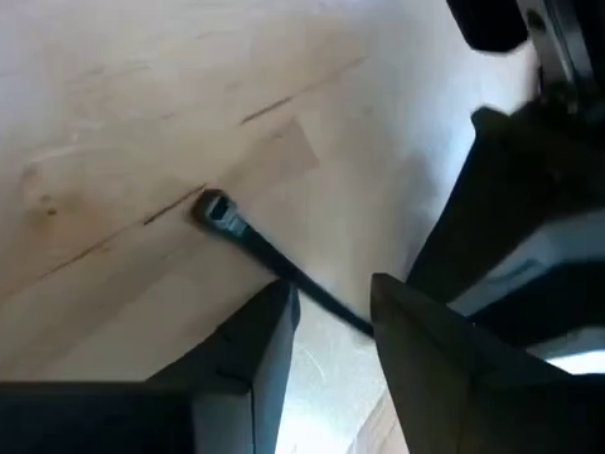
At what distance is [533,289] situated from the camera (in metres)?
0.139

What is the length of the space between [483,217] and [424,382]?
8.4 cm

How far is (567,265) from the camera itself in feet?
0.439

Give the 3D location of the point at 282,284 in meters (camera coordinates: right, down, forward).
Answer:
(-0.005, 0.013, 0.096)

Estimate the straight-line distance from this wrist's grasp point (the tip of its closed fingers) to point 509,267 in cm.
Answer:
5.9

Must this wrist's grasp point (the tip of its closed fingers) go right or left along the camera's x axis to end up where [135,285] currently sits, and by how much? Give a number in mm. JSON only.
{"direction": "left", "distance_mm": 46}

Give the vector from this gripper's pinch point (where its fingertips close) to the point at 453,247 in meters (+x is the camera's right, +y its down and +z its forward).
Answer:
(0.040, -0.012, 0.031)

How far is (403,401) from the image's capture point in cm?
8.2

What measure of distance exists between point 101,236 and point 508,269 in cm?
11.7

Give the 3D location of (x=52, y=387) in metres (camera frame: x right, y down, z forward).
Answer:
(-0.021, 0.014, 0.034)

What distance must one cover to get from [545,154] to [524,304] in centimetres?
5.1

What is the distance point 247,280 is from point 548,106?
0.121 meters

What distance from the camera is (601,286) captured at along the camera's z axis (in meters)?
0.137

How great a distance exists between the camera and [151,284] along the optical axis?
0.087 m

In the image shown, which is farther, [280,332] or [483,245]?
[483,245]

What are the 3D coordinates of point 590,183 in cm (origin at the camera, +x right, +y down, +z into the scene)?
(8.5, -1.3, 12.0)

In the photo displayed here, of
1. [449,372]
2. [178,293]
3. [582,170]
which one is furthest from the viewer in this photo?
[582,170]

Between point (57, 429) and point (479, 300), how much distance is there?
0.424ft

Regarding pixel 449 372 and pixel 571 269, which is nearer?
pixel 449 372

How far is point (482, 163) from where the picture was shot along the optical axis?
0.147 meters

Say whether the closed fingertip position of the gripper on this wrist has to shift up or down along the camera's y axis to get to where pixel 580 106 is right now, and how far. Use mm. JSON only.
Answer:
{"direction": "up", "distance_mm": 58}

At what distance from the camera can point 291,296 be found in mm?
100

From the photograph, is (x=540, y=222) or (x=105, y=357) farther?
(x=540, y=222)

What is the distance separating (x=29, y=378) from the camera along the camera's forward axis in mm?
75

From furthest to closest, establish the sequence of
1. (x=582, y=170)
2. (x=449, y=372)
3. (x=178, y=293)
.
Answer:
(x=582, y=170), (x=178, y=293), (x=449, y=372)

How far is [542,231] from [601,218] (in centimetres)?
1.6

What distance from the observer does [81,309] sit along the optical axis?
79 mm
